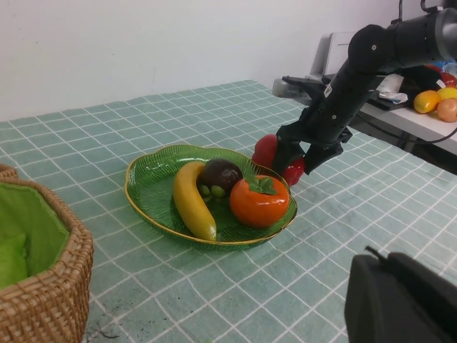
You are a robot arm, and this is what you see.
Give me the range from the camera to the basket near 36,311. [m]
0.306 m, roughly.
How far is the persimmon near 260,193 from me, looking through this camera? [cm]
It's roughly 57.4 cm from the lens.
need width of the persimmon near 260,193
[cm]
Probably around 7.9 cm.
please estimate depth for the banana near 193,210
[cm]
The camera is 56.4 cm from the banana near 193,210.
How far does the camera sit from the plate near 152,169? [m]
Roughly 0.654 m from the viewpoint.
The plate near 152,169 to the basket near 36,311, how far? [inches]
My estimate is 14.4 in.
